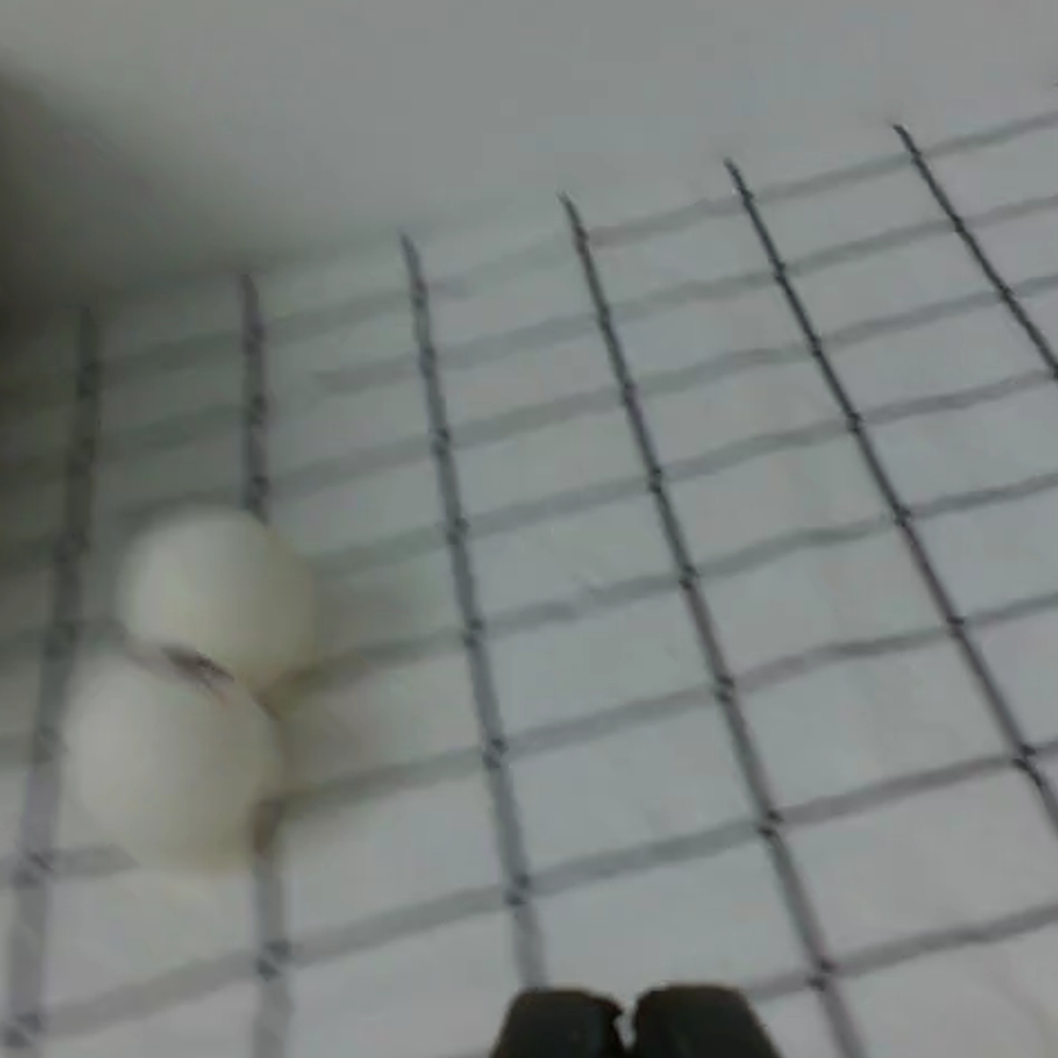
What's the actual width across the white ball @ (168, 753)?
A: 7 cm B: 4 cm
B

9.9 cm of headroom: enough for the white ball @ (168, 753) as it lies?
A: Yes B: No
A

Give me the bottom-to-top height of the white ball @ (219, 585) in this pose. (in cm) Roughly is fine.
4 cm

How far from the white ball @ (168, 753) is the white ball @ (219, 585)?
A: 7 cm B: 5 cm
B

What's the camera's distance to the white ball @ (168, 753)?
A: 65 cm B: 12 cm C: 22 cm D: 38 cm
D

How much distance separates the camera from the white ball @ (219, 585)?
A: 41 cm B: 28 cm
A

